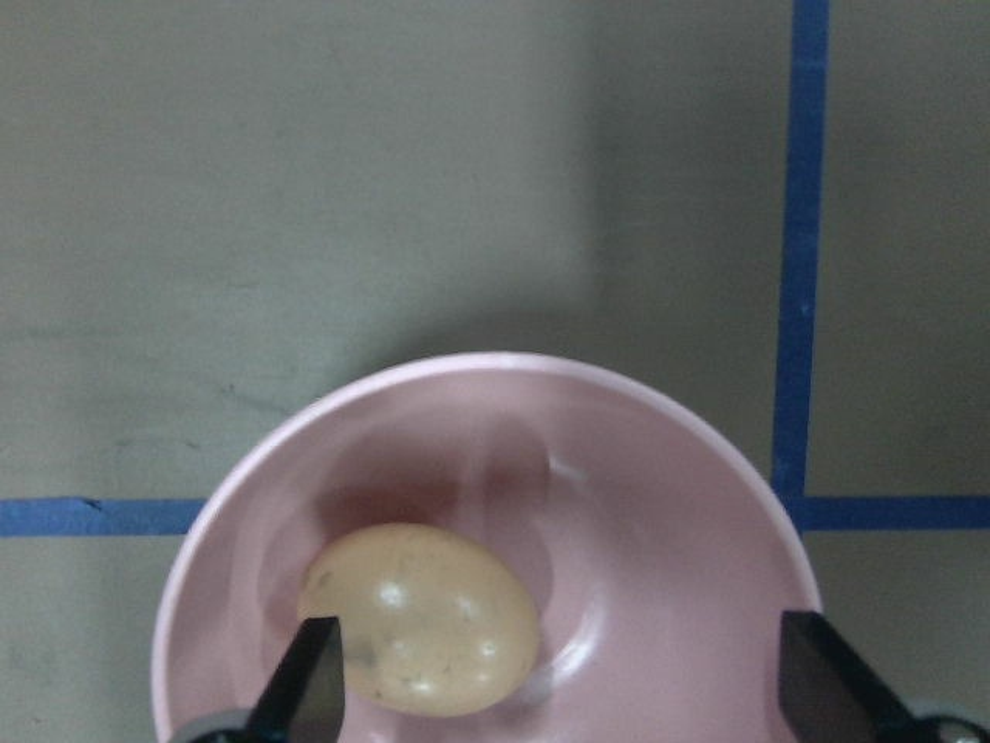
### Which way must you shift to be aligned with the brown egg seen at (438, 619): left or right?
Left

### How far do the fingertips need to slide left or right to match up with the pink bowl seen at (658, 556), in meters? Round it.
Right: 0.03 m

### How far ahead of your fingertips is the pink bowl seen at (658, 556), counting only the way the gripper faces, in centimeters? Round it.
2 cm

